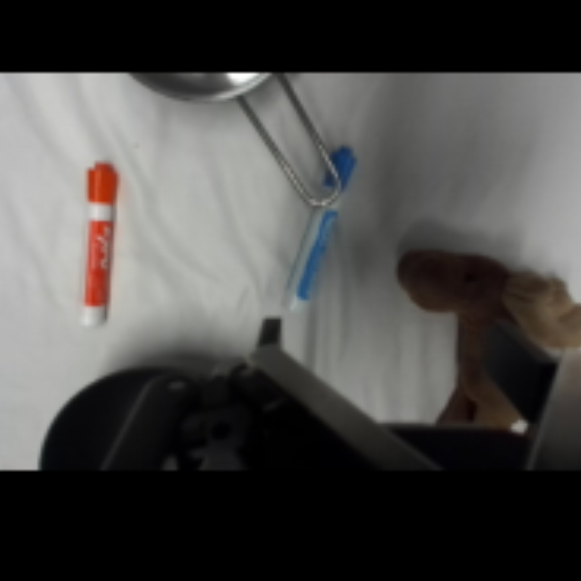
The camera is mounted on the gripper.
Q: Compute the depth of the blue pen at pixel (320, 228) in camera coordinates. Measure in centimetres. Leave out the unit.
A: 26.8
Q: Estimate depth: the surface at (67, 134). Measure in centimetres. Leave out the unit.
A: 28.2
Q: How far apart, point to point, are the red pen at pixel (99, 241) and the surface at (374, 285) (centimetres)? Leave out the unit.
A: 20.7
Q: Please compute the straight-line distance between the blue pen at pixel (320, 228) and the surface at (191, 124). Measure in centimetres. Leave out the unit.
A: 12.0
Q: Can you estimate how far the surface at (279, 225) is from the surface at (478, 276) (centimetres)? Leave out the unit.
A: 14.2
Q: Can you measure the surface at (55, 108) to the surface at (468, 298) (centimetres)? Leave out the unit.
A: 31.2
Q: Let me know the depth of the red pen at pixel (99, 241). Measure in centimetres. Leave out the unit.
A: 28.7
